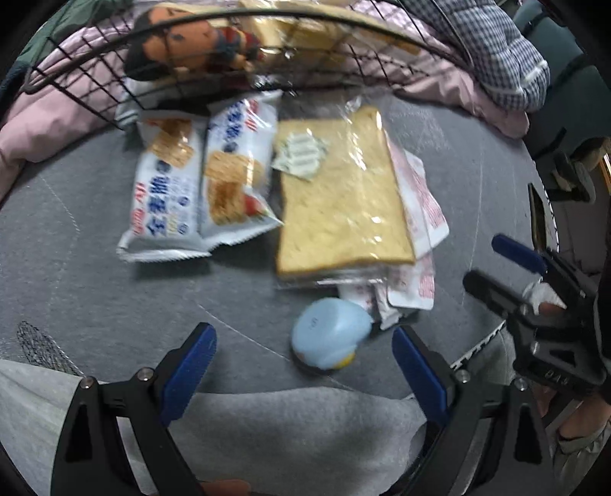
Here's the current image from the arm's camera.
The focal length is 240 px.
Operator: Quick one: how much further out is the bagged bread at (336,195) than the small blue-and-yellow toy at (328,338)? Answer in cm.
Robot: 2.5 centimeters
Operator: how far between the small blue-and-yellow toy at (328,338) and the bagged bread at (336,195)
A: 4.5 centimeters
B: 8.8 centimeters
Robot: B: 8.8 centimeters
Operator: Which one is more in the foreground, the spot at pixel (389,65) or the spot at pixel (141,197)?
A: the spot at pixel (389,65)
B: the spot at pixel (141,197)
Robot: B: the spot at pixel (141,197)
